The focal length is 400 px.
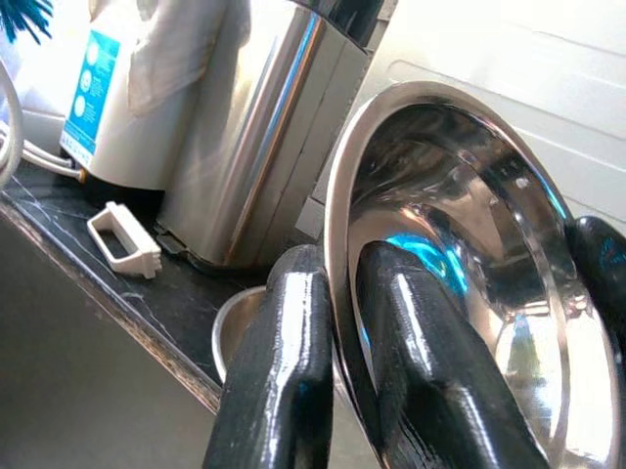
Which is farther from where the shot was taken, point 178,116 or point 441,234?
point 178,116

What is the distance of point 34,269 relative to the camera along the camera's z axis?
0.291 meters

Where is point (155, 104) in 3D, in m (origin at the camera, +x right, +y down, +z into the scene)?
(-0.133, -0.114, 0.331)

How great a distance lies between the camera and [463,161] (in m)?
0.166

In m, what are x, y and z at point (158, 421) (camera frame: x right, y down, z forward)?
(-0.095, 0.116, 0.243)

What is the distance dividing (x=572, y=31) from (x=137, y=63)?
19.36 inches

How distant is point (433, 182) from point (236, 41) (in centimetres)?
24.2

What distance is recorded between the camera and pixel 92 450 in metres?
0.275

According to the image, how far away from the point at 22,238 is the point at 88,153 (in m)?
0.099

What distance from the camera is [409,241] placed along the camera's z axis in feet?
0.545

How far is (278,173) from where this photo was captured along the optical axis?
34.3 cm

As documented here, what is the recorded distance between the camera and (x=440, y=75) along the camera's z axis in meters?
0.533

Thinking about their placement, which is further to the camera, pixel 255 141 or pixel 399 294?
pixel 255 141

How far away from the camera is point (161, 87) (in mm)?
329

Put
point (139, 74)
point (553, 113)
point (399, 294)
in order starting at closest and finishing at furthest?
1. point (399, 294)
2. point (139, 74)
3. point (553, 113)

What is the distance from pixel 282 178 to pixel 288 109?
0.195 ft

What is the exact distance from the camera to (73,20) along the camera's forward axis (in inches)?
14.33

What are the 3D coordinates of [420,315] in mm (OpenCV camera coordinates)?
(18, 13, 65)

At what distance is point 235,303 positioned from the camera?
0.791ft

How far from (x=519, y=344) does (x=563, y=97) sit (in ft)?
1.396

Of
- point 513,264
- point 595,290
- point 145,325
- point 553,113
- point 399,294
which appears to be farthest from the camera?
point 553,113

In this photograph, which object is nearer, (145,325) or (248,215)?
(145,325)

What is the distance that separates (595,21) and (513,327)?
47.2 centimetres
